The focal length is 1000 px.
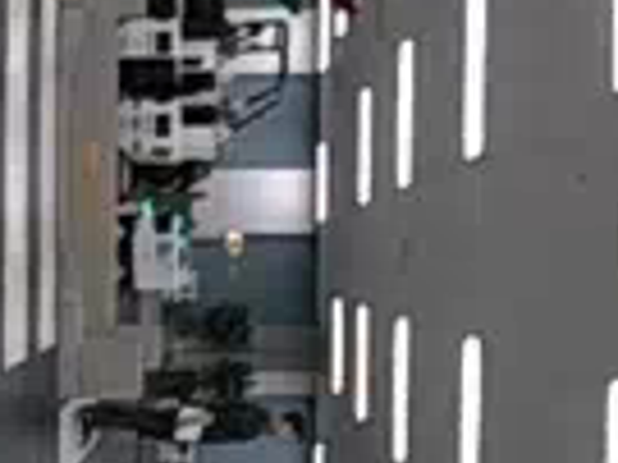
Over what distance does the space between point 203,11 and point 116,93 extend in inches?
76.70

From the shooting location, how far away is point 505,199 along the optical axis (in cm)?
601.3

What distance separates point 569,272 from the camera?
16.248ft

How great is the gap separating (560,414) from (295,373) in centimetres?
958.4

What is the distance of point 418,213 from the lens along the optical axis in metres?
8.431

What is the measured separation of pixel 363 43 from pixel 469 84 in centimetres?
434.7

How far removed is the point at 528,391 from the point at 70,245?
3167 mm

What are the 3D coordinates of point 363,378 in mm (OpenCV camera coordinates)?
(540, 1599, 11055)

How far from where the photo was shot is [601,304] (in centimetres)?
455.4

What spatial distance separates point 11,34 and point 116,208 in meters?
4.248

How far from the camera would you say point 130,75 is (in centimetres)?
940.0

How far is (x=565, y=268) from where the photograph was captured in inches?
196.89

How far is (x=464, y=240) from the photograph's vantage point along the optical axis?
6.945 metres

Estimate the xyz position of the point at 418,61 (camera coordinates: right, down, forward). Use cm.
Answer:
(84.2, -138.3, 855.8)

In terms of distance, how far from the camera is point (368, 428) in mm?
10383

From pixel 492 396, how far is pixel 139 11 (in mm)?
3514

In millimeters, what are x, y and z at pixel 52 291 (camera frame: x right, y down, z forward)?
(-1651, 380, 6210)

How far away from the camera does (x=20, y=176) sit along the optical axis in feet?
16.671
